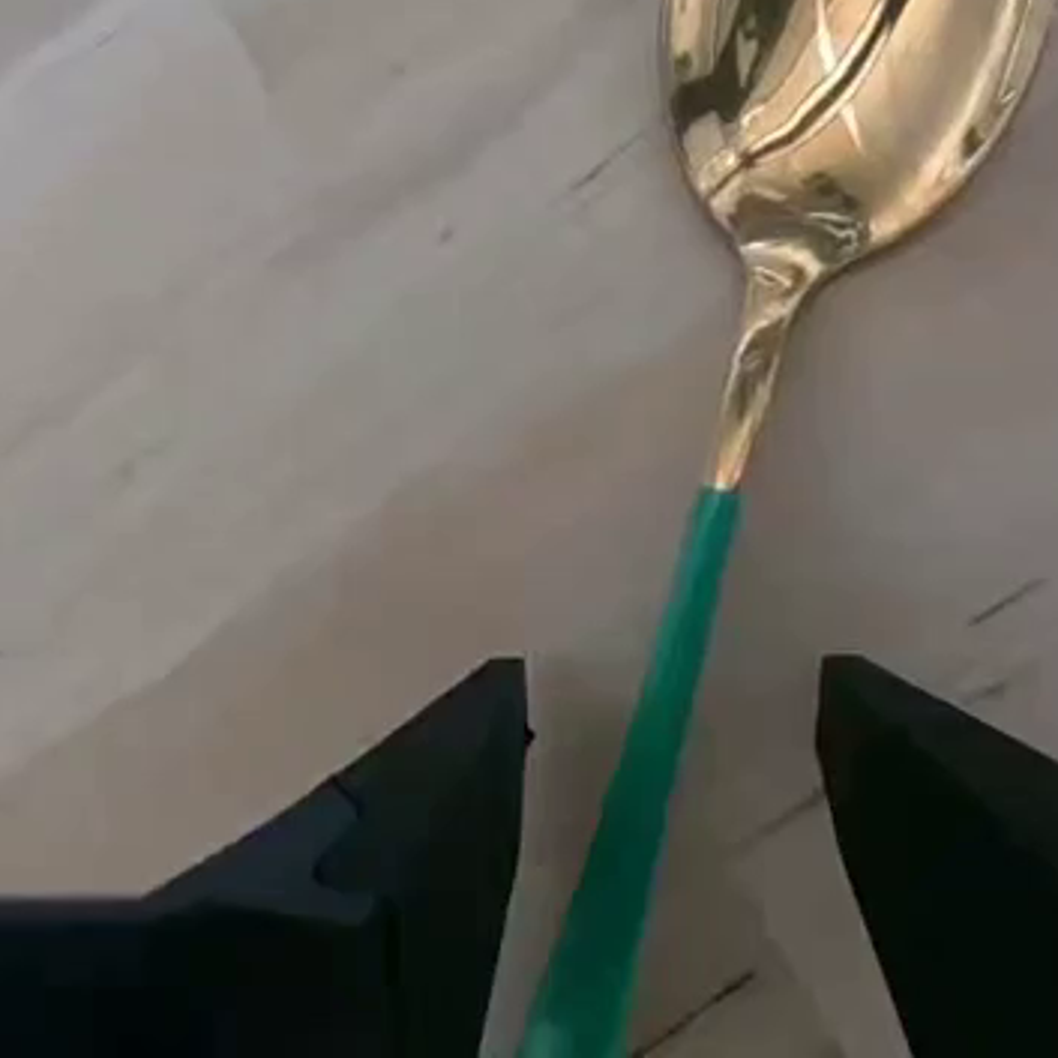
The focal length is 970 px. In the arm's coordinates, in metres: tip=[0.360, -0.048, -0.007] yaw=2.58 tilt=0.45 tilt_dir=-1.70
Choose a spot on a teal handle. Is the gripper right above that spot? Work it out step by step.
Teal handle: at (669, 654)
Going straight down, the gripper lands at: (669, 693)
Gap right in the picture ≈ 0.000 m
Gap up in the picture ≈ 0.005 m
Picture right, in the arm's axes = (cos(yaw), sin(yaw)) = (cos(2.58), sin(2.58)) = (-0.846, 0.533)
Picture up, in the arm's axes = (-sin(yaw), cos(yaw)) = (-0.533, -0.846)
Move = gap right × picture right + gap up × picture up = 0.000 × (-0.846, 0.533) + 0.005 × (-0.533, -0.846) = (-0.003, -0.004) m
Target = tip + move = (0.360, -0.048) + (-0.003, -0.004) = (0.357, -0.052) m
Length of the move = √((-0.003)² + (-0.004)²) = 0.005 m
Lined up (within 0.02 m)? 0.005 < 0.02, so yes
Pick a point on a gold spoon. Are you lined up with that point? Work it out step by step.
Gold spoon: at (831, 130)
Going straight down, the gripper lands at: (669, 693)
Gap right in the picture ≈ 0.019 m
Gap up in the picture ≈ 0.064 m
Picture right, in the arm's axes = (cos(yaw), sin(yaw)) = (cos(2.58), sin(2.58)) = (-0.846, 0.533)
Picture up, in the arm's axes = (-sin(yaw), cos(yaw)) = (-0.533, -0.846)
Move = gap right × picture right + gap up × picture up = 0.019 × (-0.846, 0.533) + 0.064 × (-0.533, -0.846) = (-0.050, -0.044) m
Target = tip + move = (0.360, -0.048) + (-0.050, -0.044) = (0.310, -0.092) m
Length of the move = √((-0.050)² + (-0.044)²) = 0.067 m
Lined up (within 0.02 m)? 0.067 ≥ 0.02, so no
